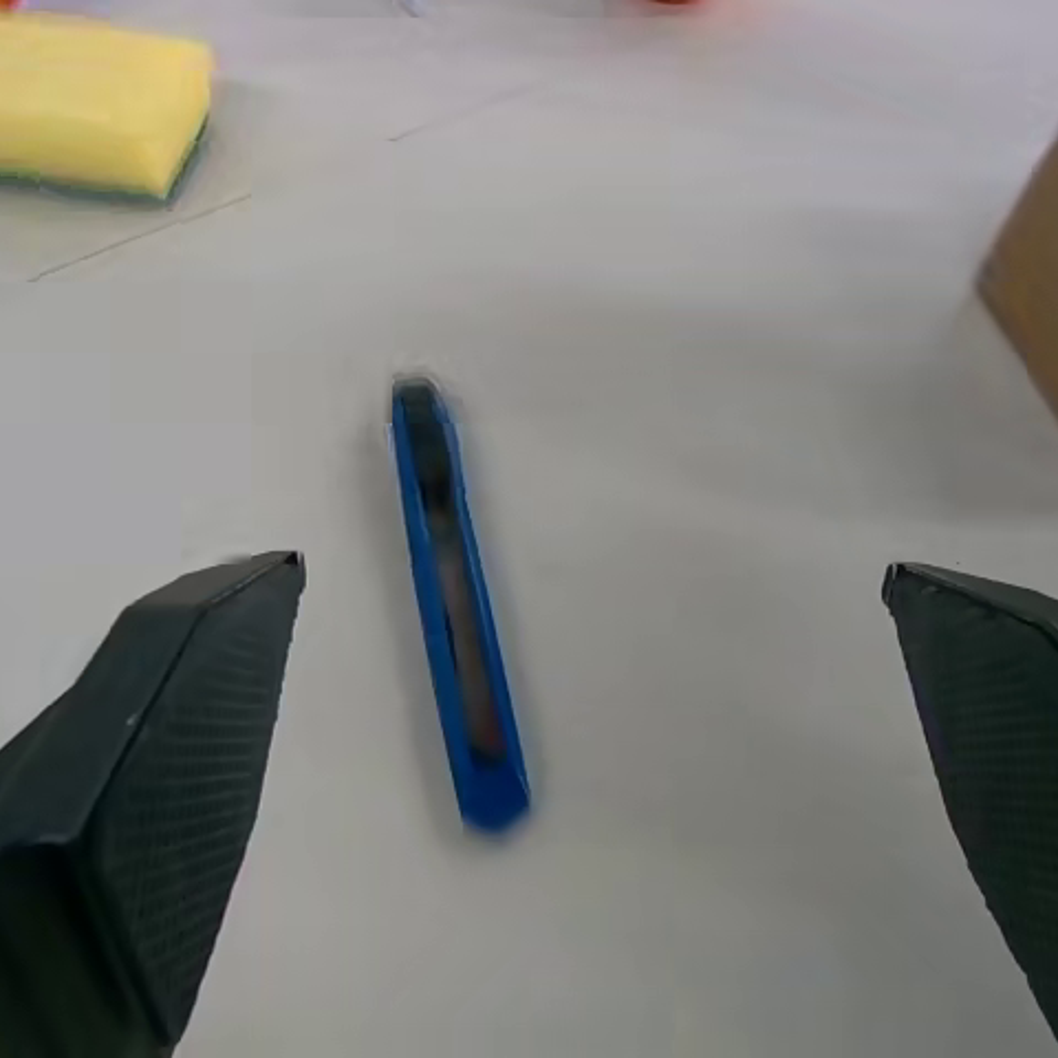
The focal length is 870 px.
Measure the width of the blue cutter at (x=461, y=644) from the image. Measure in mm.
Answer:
14
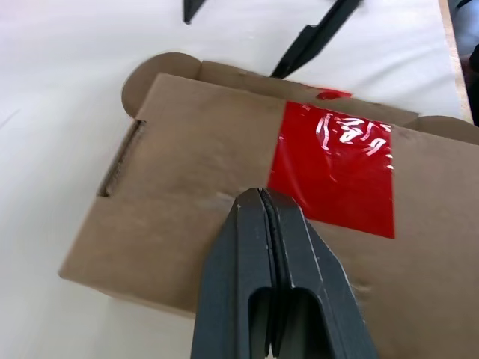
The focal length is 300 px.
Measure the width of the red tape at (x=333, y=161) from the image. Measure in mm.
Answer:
44
